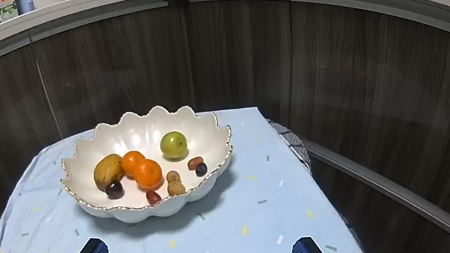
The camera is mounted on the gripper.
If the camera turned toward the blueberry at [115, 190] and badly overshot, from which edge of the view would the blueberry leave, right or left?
right
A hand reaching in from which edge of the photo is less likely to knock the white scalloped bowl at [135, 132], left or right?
right
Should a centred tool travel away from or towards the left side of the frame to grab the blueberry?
towards
